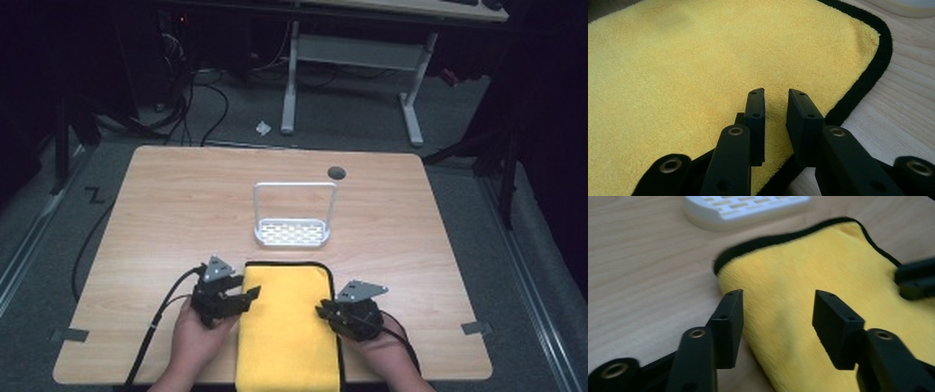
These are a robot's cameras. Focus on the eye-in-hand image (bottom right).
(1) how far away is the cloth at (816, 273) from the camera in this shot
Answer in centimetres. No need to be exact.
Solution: I'd estimate 17 centimetres.
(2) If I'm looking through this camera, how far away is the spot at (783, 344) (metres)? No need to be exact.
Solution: I'd say 0.12 metres.
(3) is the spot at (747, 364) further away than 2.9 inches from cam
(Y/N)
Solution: Y
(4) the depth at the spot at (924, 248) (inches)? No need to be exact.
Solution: Roughly 10 inches from the viewpoint.
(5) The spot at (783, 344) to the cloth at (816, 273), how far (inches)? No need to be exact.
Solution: Straight line: 3 inches.
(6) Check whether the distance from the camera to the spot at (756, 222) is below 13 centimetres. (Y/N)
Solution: N
